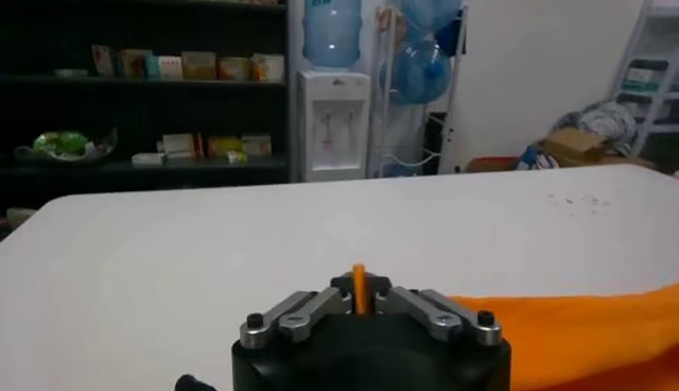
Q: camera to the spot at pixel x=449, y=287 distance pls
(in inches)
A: 15.4 inches
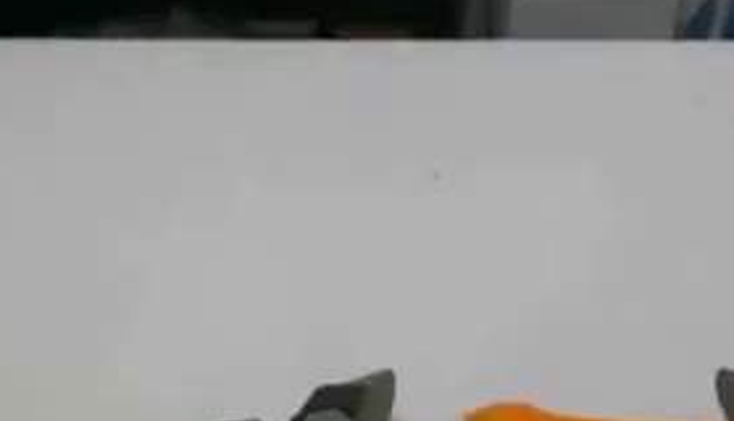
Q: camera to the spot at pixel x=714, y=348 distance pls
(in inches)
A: 9.9 inches
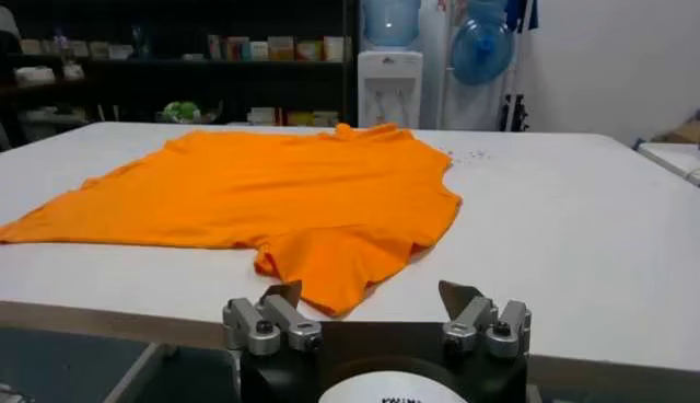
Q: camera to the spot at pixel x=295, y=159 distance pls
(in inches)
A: 25.0 inches
